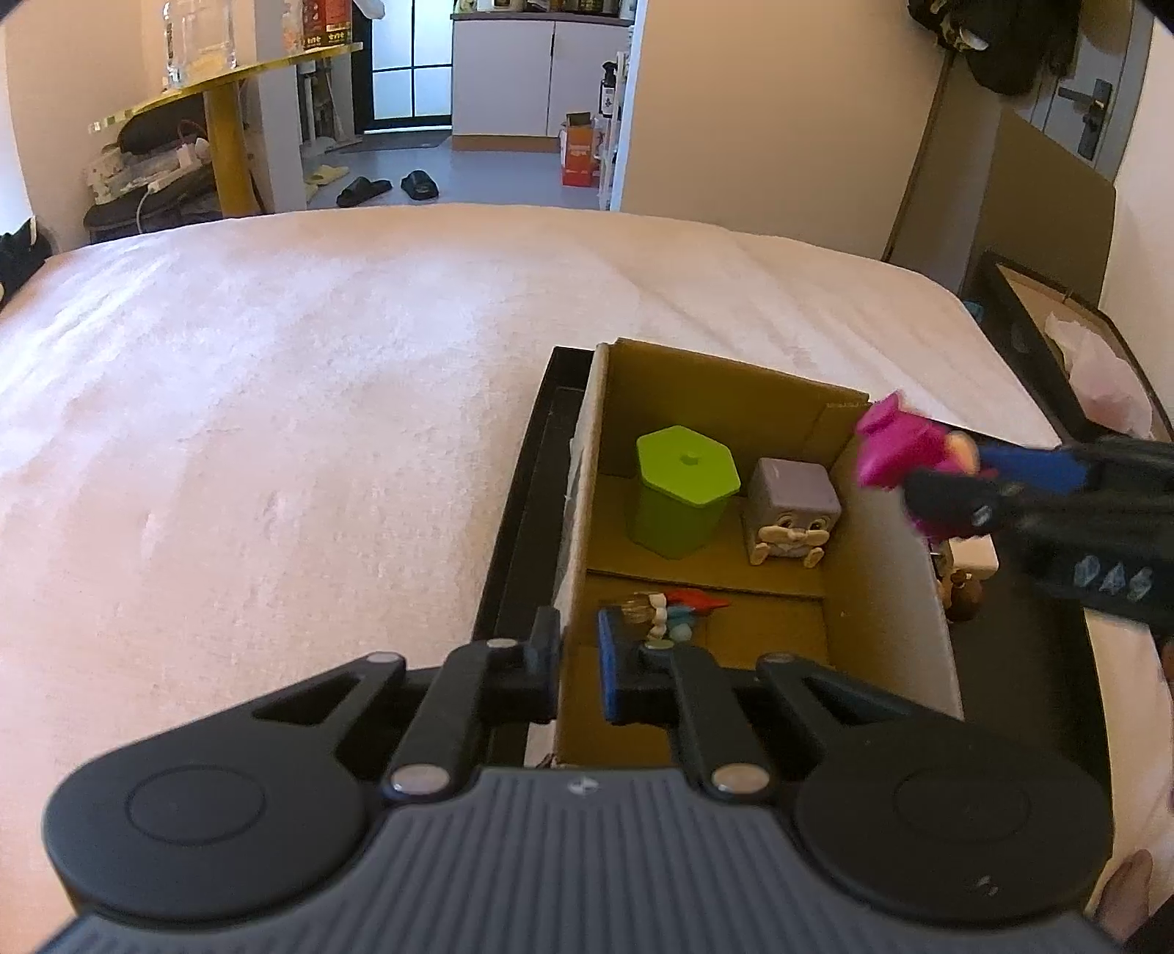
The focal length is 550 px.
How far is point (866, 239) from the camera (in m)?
1.537
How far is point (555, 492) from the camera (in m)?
0.328
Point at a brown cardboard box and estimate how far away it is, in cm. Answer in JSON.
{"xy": [866, 614], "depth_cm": 24.2}
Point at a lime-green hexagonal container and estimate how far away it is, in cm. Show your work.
Pixel: (687, 472)
Edge pixels: (681, 557), (690, 429)
Size in pixels = sqrt((690 - 681)**2 + (557 - 429)**2) = 128 px
True size ~ 7.0 cm
Distance from the camera = focal length * true size / size in pixels = 550 * 7.0 / 128 = 30.1 cm
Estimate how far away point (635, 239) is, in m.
0.615
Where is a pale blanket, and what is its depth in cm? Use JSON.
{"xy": [263, 428], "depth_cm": 35.4}
